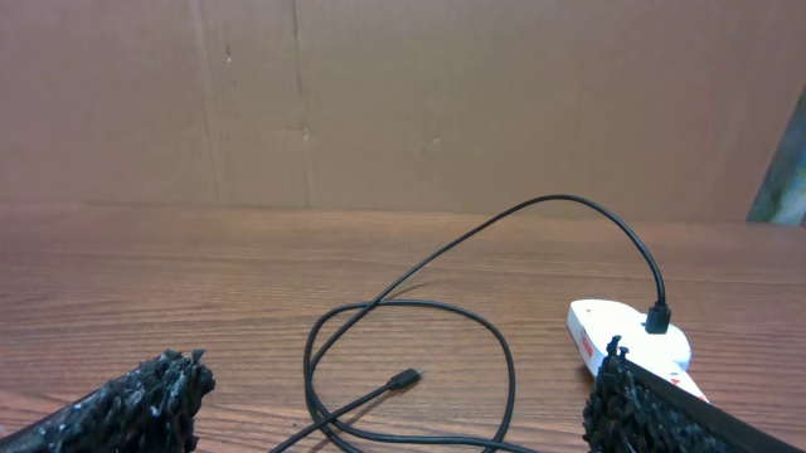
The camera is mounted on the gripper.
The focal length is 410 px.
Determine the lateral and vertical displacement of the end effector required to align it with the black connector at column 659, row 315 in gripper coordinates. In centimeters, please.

18.4 to the right, 10.7 down

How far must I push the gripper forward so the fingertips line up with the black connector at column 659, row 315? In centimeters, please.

16.5

